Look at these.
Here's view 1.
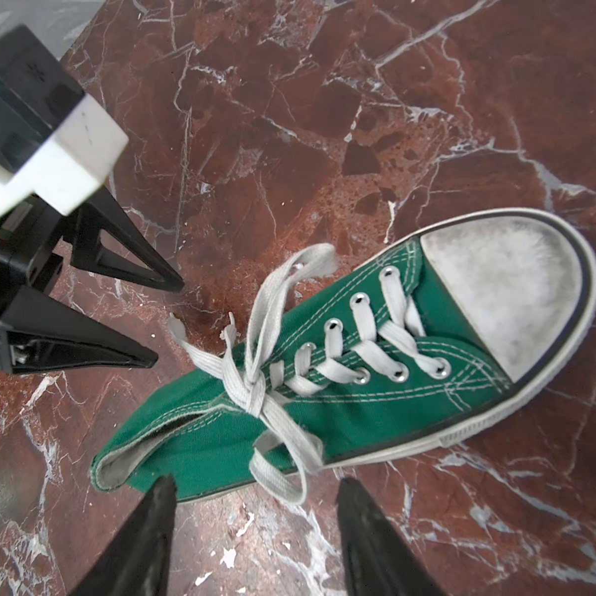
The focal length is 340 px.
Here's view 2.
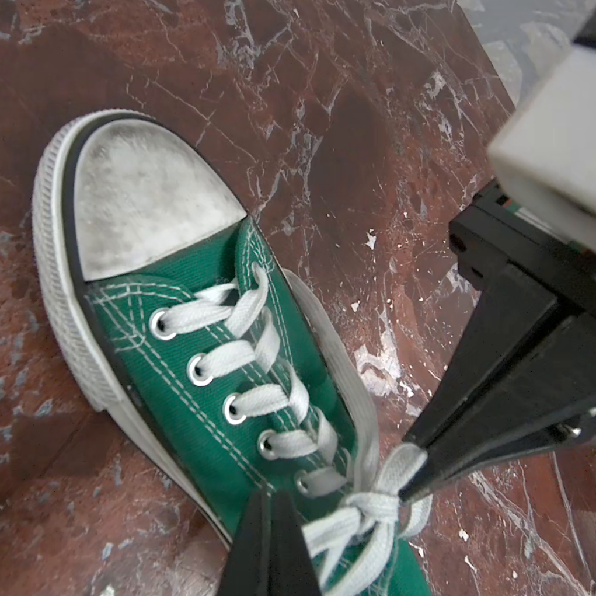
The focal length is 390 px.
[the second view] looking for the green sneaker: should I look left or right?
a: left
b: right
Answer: a
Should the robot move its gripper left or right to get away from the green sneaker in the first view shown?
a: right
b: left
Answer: b
